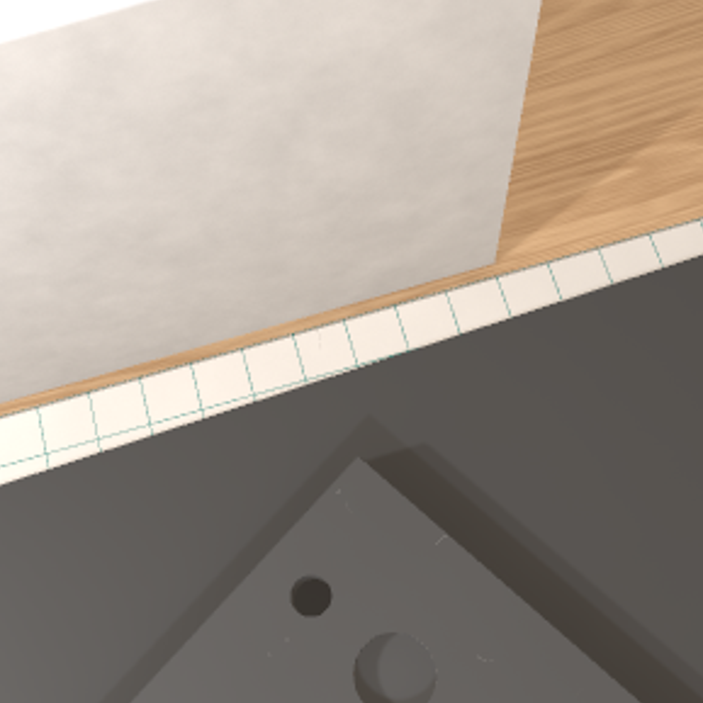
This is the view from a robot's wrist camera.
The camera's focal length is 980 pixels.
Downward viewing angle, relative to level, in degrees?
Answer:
69
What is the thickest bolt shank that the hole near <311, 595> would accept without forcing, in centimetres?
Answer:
1.2
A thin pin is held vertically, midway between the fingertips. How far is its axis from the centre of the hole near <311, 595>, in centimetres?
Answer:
5.0
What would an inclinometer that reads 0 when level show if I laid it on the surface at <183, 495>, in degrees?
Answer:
0
